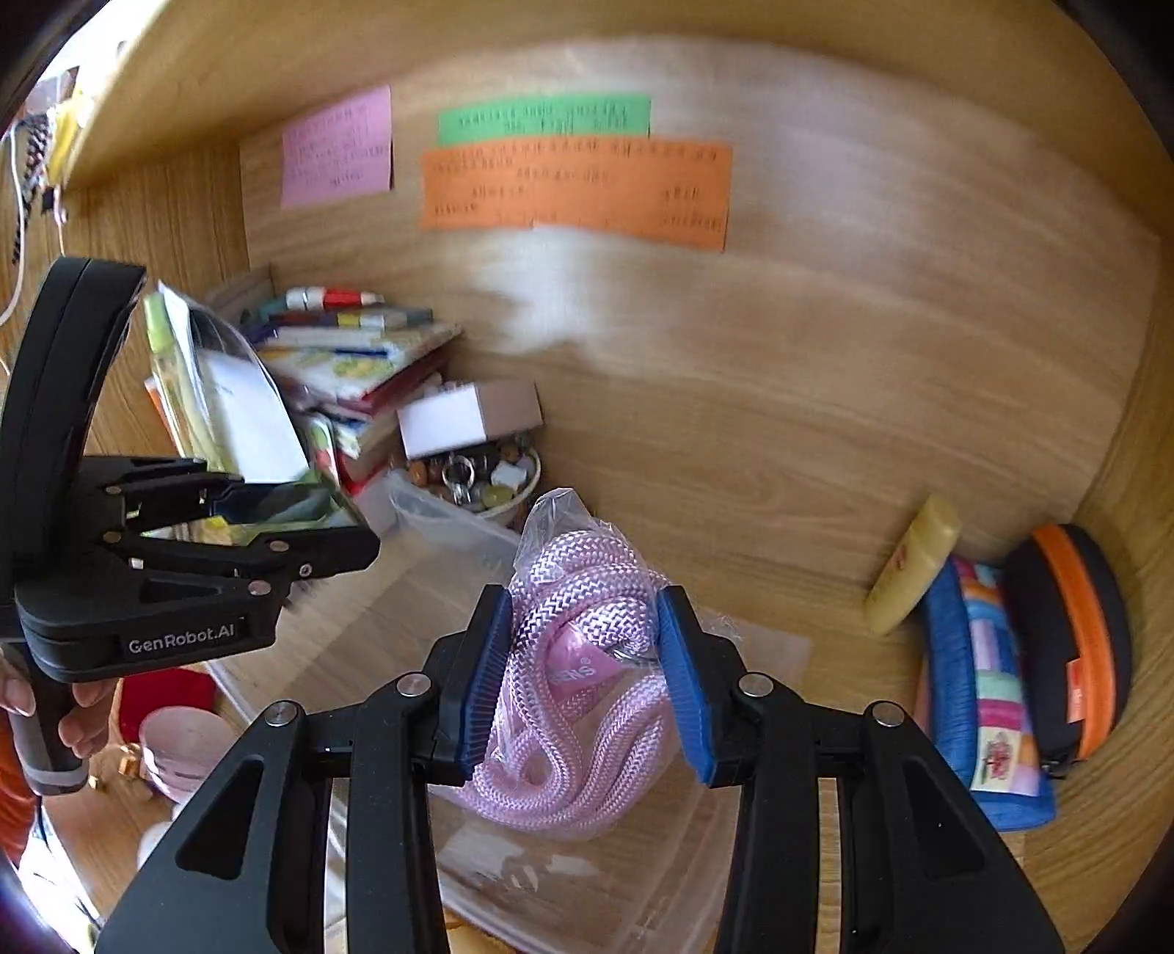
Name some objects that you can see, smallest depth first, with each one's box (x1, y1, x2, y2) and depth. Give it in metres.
1. green paper note: [438, 94, 651, 147], 0.199 m
2. yellow tube: [864, 493, 961, 636], 0.209 m
3. orange paper note: [422, 136, 732, 251], 0.211 m
4. book: [259, 323, 462, 412], 0.243 m
5. pink paper note: [281, 87, 392, 209], 0.252 m
6. small white box: [398, 379, 543, 459], 0.264 m
7. book: [261, 325, 400, 355], 0.272 m
8. red white pen: [285, 287, 385, 311], 0.291 m
9. book: [244, 305, 434, 345], 0.297 m

